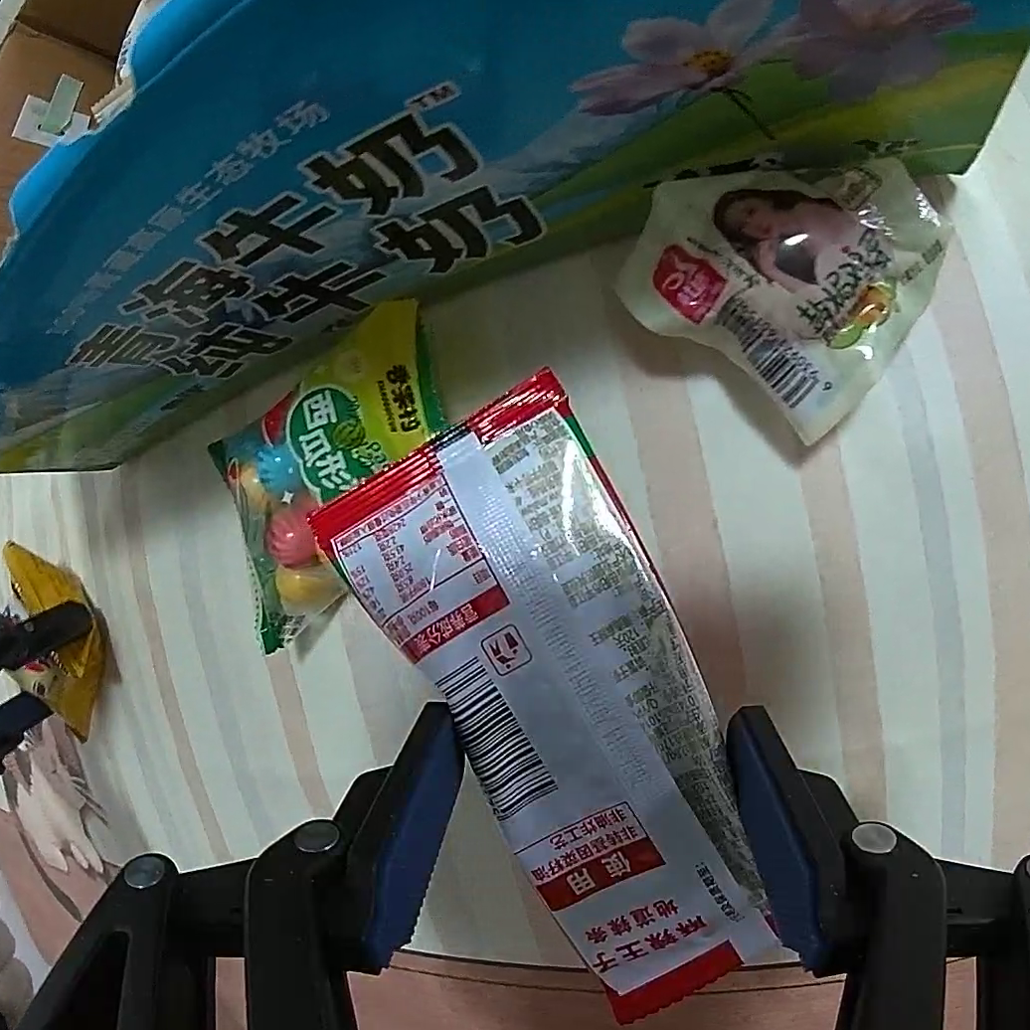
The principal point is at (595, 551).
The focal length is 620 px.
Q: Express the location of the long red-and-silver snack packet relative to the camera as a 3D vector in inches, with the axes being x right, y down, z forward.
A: (-0.4, 0.8, 4.1)
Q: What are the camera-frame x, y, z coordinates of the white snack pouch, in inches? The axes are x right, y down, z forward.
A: (1.6, -2.3, 4.7)
